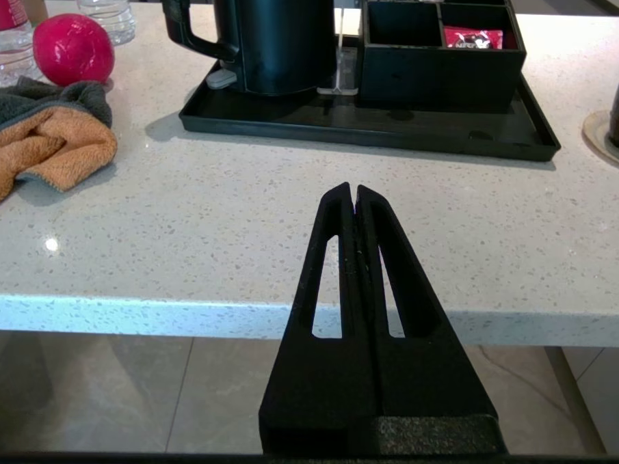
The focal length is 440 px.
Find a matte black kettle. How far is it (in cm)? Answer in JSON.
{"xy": [280, 30], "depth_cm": 43.7}
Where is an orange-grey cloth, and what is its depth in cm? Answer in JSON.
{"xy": [27, 139], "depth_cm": 37.5}
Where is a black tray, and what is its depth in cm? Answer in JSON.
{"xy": [370, 126], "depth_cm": 45.1}
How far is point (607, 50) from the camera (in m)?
0.597
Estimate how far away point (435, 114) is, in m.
0.471
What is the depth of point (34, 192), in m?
0.366
